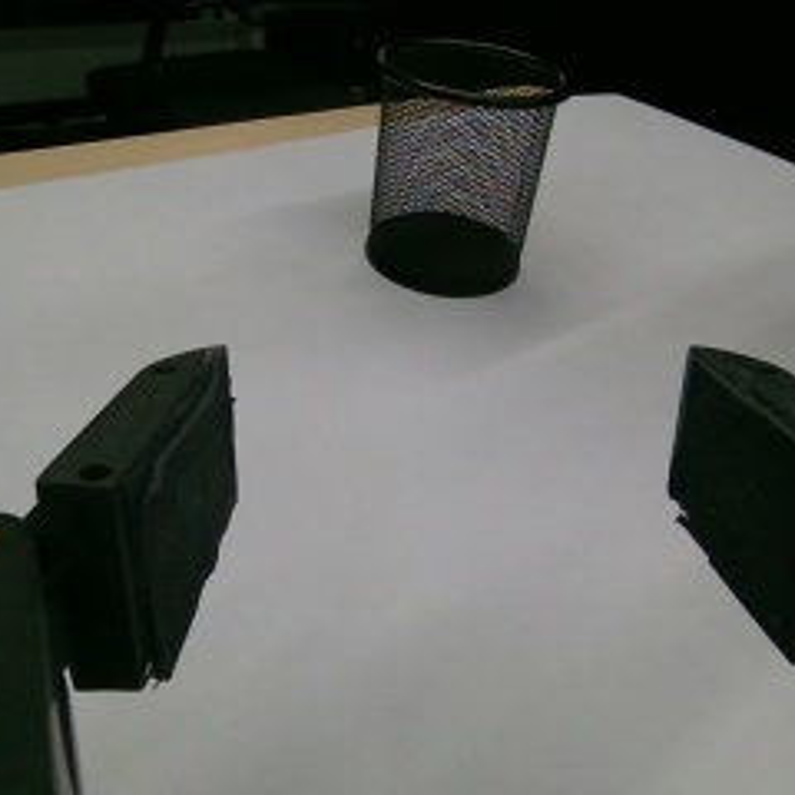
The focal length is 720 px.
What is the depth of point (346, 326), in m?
0.330
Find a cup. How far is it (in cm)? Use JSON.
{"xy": [448, 240], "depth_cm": 34.1}
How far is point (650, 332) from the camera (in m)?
0.357
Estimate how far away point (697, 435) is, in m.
0.098
